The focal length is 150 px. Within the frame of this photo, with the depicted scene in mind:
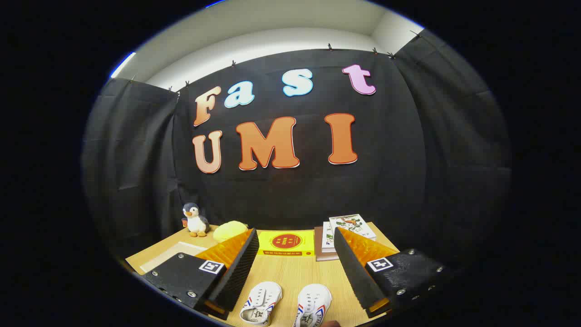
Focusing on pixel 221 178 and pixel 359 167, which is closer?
pixel 359 167

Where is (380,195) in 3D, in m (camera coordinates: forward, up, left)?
(0.722, -0.166, -0.468)

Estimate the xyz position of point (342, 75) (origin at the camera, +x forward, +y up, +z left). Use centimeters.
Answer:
(69.1, 64.4, -27.7)

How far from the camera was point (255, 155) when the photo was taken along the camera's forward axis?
2.618ft

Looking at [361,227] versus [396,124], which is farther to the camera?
[396,124]

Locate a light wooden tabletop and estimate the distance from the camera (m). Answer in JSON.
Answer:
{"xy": [290, 272], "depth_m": 0.379}

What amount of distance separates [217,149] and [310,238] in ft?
2.554

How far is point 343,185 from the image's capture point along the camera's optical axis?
74.0 cm

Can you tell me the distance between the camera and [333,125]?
0.726 m

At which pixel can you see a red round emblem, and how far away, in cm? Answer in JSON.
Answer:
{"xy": [286, 243], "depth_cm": 52.3}

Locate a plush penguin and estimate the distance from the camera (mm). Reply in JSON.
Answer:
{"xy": [195, 220], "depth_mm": 615}

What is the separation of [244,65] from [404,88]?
3.575ft

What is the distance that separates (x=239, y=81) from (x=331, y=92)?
0.615 metres

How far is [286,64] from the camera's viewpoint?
2.403 feet

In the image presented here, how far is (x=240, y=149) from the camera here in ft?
2.654

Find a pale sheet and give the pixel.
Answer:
(170, 254)

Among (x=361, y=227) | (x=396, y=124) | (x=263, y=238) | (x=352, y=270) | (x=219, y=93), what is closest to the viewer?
(x=352, y=270)

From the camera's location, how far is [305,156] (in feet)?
2.486

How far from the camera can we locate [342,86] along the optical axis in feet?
2.289

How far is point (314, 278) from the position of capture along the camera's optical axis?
34.0 centimetres

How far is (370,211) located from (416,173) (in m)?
0.375
